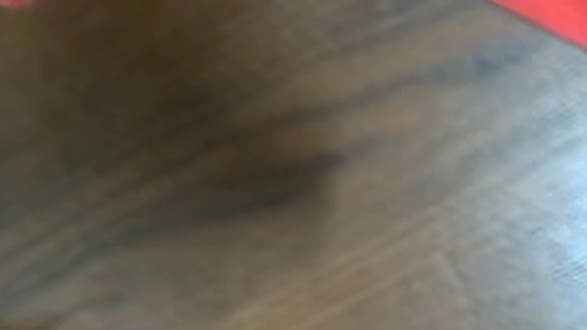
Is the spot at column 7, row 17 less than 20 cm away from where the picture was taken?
yep
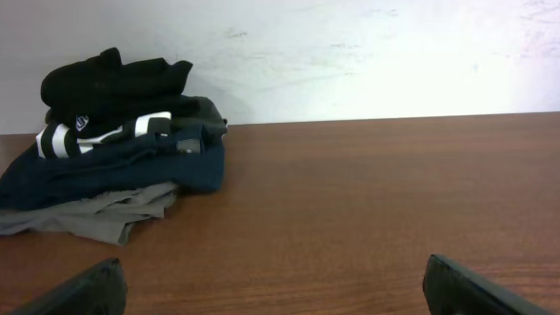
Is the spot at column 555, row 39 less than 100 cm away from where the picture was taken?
yep
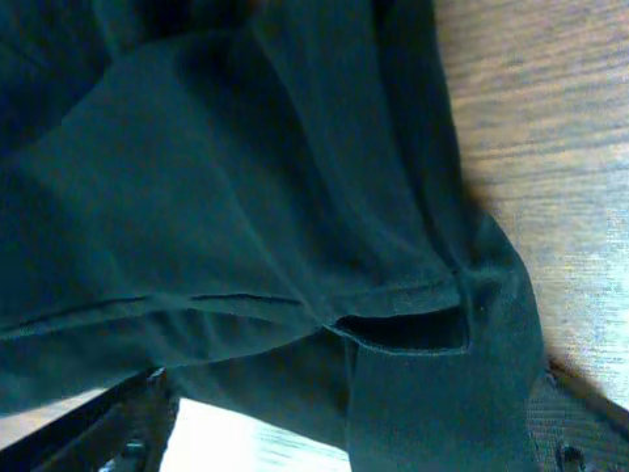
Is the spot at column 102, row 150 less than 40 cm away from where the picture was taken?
yep
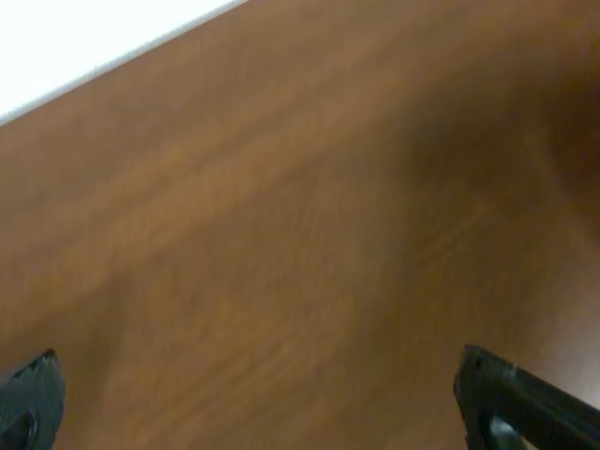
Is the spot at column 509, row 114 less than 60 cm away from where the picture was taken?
yep
